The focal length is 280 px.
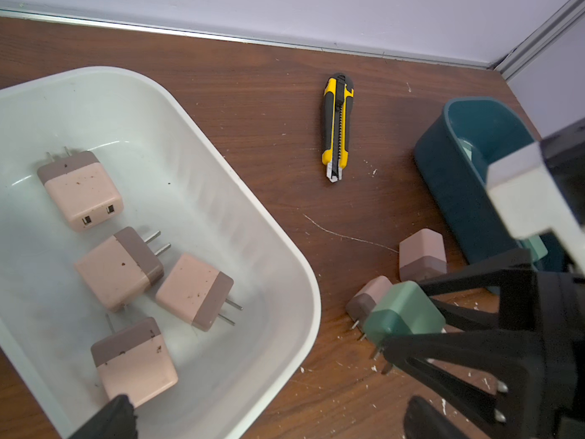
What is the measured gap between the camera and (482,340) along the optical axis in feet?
0.491

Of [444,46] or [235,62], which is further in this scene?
[444,46]

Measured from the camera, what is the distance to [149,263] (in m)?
0.197

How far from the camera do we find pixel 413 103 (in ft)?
1.594

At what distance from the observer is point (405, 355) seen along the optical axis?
0.583 ft

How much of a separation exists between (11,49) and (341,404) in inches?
16.86

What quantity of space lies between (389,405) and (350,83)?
0.363 meters

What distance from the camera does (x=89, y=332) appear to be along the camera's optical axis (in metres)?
0.183

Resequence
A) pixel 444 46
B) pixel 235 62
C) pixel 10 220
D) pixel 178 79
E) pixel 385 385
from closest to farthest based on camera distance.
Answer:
pixel 10 220, pixel 385 385, pixel 178 79, pixel 235 62, pixel 444 46

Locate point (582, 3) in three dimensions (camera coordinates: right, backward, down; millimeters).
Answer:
(505, -583, -355)

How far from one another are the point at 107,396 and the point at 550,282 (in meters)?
0.273

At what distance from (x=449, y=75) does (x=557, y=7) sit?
225 mm

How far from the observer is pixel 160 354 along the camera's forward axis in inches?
6.86

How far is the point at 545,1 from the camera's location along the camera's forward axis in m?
0.573

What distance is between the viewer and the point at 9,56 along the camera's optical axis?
0.819ft

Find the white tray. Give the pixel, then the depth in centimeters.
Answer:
(96, 69), 20.3 centimeters

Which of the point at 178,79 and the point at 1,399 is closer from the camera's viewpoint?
the point at 1,399

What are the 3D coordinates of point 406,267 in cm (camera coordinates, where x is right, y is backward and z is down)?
(11.8, -30.9, 4.9)

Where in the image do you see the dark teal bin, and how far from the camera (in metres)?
[443, 177], 0.372 metres
